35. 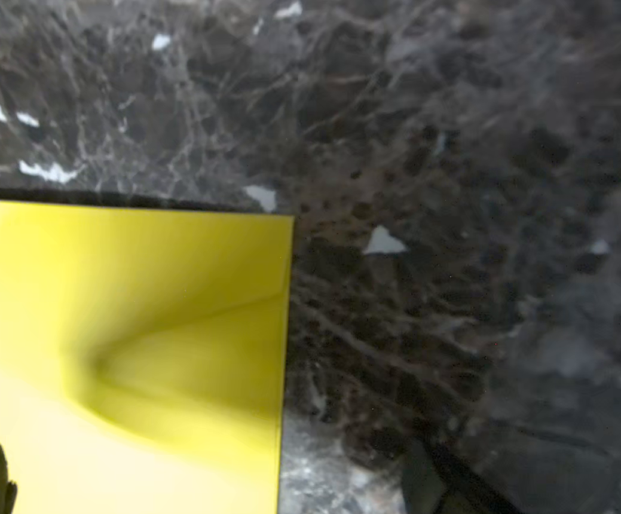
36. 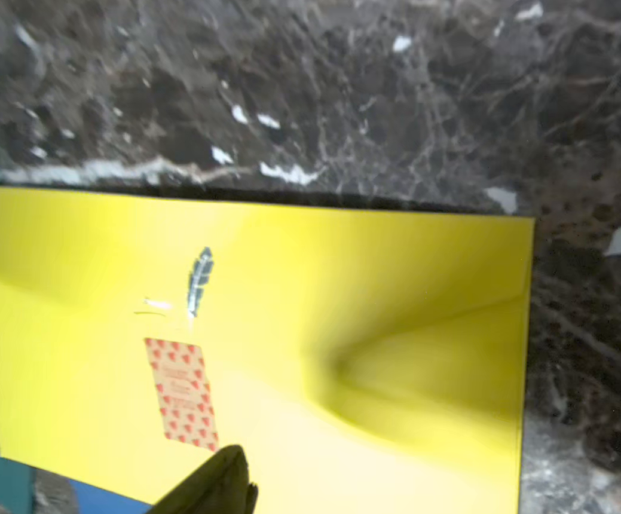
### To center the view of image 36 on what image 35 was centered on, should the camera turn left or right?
right

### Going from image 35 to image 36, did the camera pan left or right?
left

